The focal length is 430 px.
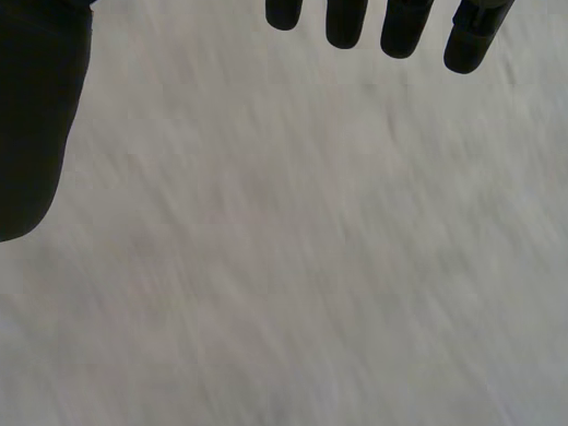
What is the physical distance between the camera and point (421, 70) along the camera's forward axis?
0.583m

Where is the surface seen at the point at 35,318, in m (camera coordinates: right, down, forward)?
(-0.263, 0.112, 0.444)

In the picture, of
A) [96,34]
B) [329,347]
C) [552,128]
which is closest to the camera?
[96,34]

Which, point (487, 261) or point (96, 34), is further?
point (487, 261)

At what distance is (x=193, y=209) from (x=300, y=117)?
17.3 centimetres

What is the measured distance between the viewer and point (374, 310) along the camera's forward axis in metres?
0.559

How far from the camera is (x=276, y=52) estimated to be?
52.3 cm

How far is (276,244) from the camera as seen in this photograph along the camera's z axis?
0.522 metres

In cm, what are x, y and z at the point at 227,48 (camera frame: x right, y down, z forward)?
(-6.7, -19.6, 50.5)

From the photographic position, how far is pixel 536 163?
64.0cm

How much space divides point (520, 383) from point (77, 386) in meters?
0.585

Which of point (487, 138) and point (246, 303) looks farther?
point (487, 138)

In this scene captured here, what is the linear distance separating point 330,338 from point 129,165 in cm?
31.8

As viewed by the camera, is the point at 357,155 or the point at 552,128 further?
the point at 552,128

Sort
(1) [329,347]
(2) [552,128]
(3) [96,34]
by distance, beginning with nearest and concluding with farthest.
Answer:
(3) [96,34] < (1) [329,347] < (2) [552,128]

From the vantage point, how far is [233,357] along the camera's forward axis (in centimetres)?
50.5

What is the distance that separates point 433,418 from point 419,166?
336 mm

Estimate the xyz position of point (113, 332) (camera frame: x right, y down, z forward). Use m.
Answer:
(-0.188, 0.132, 0.467)

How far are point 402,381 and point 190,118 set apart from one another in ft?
1.403

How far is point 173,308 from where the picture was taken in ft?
1.593

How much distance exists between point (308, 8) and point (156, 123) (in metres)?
0.241

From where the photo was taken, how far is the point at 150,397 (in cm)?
47.8

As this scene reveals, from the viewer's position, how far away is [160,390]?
48.1cm
